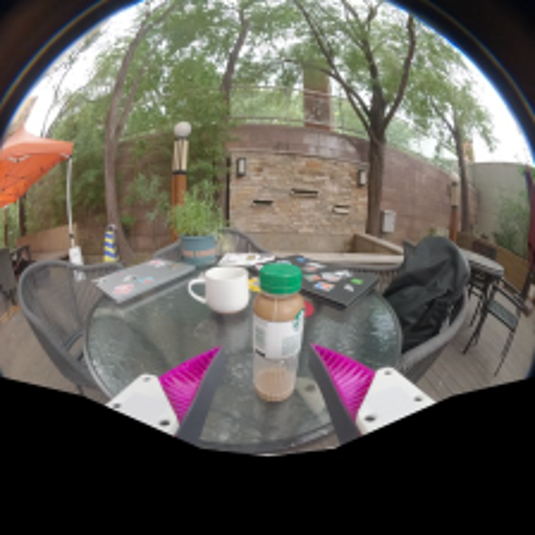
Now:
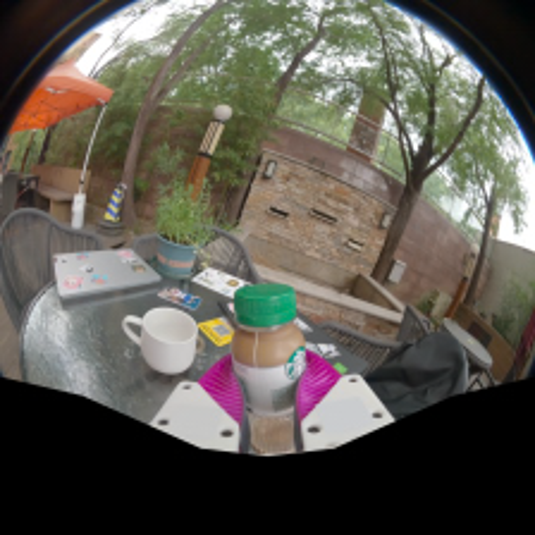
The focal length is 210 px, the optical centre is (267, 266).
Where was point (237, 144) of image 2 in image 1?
[205, 153]
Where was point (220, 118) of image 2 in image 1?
[182, 135]
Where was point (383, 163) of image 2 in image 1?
[343, 127]
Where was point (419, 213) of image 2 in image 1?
[391, 162]
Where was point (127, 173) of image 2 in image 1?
[112, 213]
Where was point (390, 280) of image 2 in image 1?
[385, 231]
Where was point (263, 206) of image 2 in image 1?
[247, 202]
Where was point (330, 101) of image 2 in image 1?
[274, 86]
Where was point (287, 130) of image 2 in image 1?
[245, 125]
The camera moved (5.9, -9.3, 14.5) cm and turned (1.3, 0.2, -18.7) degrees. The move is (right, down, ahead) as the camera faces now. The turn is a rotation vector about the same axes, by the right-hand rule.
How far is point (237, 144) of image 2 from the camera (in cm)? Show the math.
Same point in image 1: (205, 153)
Lens distortion: too large to triangulate
Depth by eye ≈ 242.4 cm
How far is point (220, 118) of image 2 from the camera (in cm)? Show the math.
Same point in image 1: (182, 135)
Lens distortion: too large to triangulate
Depth by eye ≈ 203.9 cm
